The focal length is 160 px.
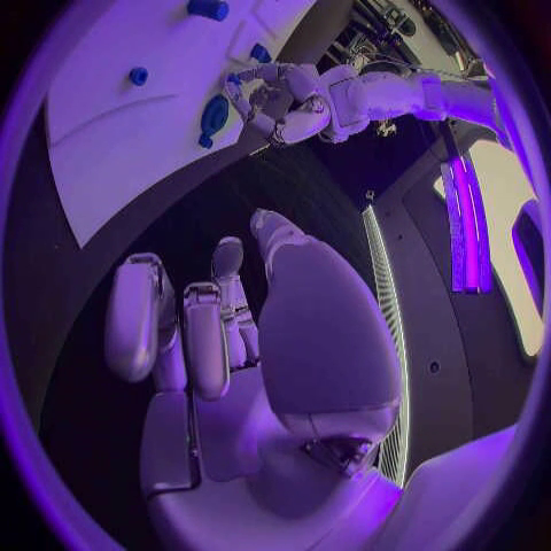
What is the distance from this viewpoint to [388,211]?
78.47 inches

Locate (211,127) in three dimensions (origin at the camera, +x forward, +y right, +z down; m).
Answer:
(0.206, -0.104, -0.199)

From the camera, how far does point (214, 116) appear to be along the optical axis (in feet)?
0.633

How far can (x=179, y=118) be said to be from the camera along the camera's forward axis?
0.147 meters

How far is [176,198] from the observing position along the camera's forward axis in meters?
0.272

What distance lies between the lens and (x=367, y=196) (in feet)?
7.719

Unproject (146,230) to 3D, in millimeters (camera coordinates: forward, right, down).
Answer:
(227, -236, -65)

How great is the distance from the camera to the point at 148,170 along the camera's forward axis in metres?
0.153

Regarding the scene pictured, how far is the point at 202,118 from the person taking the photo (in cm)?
18.4

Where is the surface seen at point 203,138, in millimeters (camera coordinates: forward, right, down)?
(215, -121, -190)

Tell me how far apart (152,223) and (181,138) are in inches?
5.65

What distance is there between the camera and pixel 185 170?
0.250m

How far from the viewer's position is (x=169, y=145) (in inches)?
6.39
